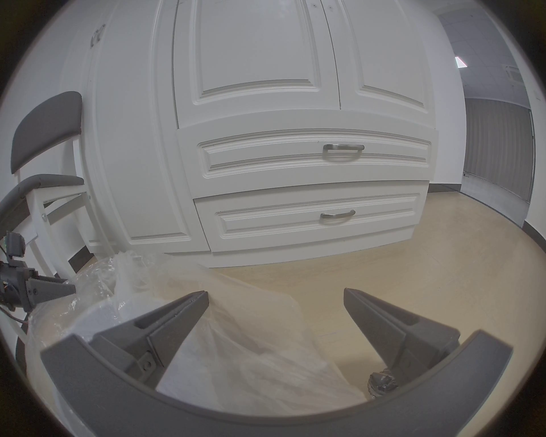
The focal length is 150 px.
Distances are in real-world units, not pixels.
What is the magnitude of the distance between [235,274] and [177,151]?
15.81 inches

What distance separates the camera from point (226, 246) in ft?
1.443

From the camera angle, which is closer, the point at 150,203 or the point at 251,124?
the point at 251,124

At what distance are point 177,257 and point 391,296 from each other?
689 millimetres

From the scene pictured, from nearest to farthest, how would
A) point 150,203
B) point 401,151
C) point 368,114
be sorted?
point 368,114
point 401,151
point 150,203

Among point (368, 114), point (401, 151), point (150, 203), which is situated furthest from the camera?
point (150, 203)

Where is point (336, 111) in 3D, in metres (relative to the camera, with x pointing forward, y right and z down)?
(0.279, 0.146, -0.247)

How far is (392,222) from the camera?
1.408 feet

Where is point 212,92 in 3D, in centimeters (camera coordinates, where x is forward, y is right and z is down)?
(25.8, -14.0, -29.0)

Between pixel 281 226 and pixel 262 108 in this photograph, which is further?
pixel 281 226

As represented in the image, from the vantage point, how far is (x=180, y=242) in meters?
0.430

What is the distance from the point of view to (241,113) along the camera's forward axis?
11.13 inches

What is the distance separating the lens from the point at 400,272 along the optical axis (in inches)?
14.25

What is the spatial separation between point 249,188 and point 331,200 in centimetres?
22.3

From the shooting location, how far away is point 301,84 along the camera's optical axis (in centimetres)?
26.2

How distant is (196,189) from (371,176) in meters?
0.465

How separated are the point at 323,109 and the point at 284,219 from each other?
294 mm

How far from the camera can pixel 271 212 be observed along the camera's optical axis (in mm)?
400

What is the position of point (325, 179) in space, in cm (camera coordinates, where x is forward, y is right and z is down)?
(35.0, 13.1, -9.9)

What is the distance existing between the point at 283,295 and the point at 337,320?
15.4 cm

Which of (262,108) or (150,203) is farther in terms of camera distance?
(150,203)

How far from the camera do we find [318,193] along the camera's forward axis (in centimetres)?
37.6

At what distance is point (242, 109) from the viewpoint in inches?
11.02
